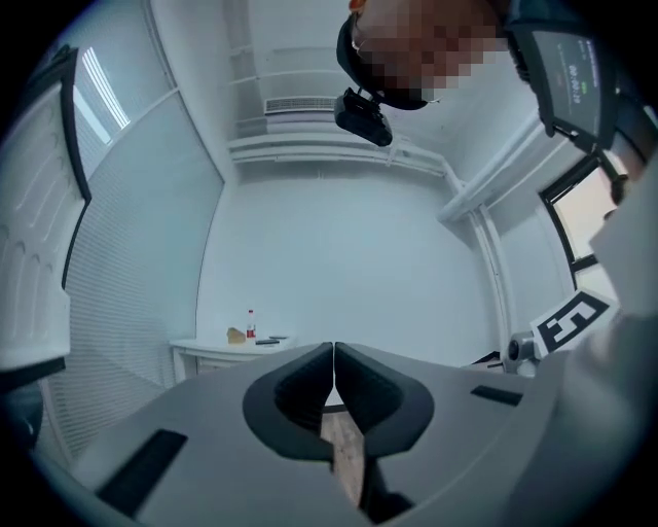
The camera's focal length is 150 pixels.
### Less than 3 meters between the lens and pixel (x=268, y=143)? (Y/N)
Y

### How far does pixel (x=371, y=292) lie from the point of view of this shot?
That's 1.51 meters.

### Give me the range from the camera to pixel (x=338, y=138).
Approximately 1.61 meters.

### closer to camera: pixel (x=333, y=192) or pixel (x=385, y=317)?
Pixel (x=385, y=317), by the look of it.

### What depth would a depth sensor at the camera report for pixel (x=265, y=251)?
The camera is 1.55 meters from pixel (x=265, y=251).

